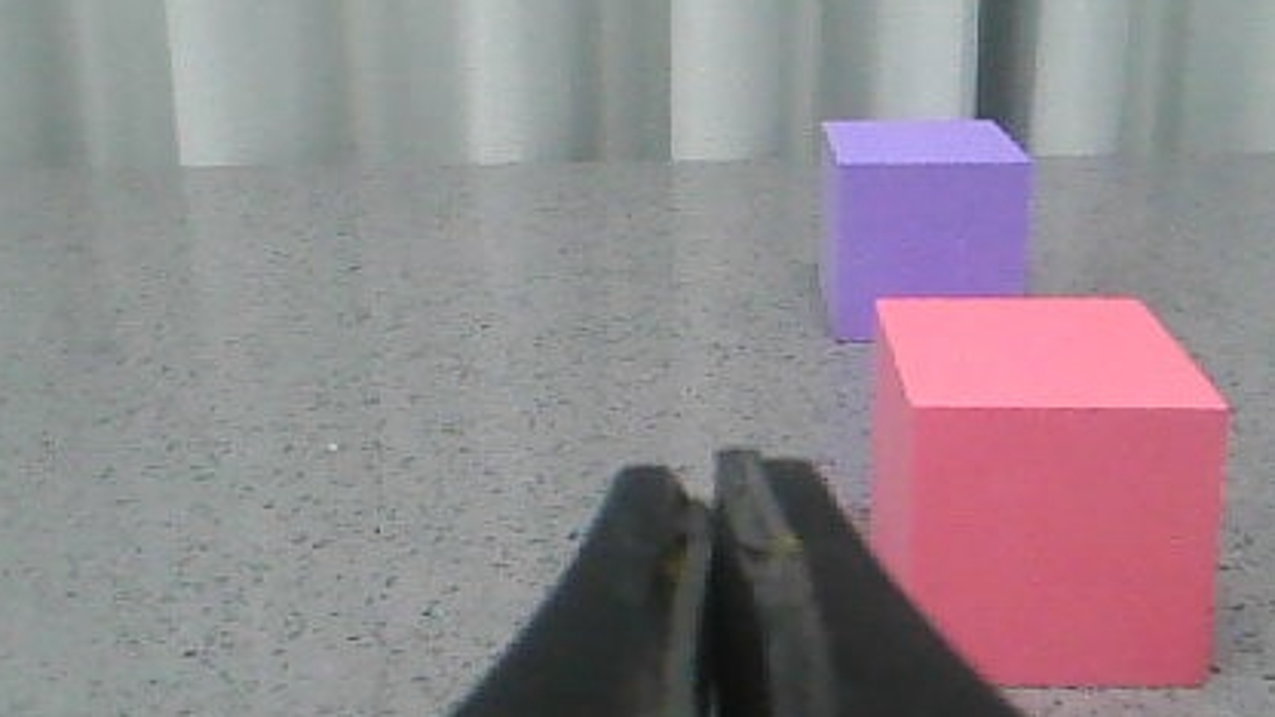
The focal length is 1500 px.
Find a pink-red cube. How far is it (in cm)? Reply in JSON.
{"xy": [1049, 427], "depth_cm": 28.6}
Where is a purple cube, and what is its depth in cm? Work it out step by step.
Pixel: (927, 197)
Opposite edges: (825, 229), (1028, 229)
Apparent span = 1028 − 825 = 203 px
True span ≈ 6.4 cm
Depth = focal length × true span ÷ apparent span = 1500 × 6.4 ÷ 203 = 47.3 cm
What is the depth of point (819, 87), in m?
0.738
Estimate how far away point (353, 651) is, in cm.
31.6
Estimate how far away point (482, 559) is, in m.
0.352
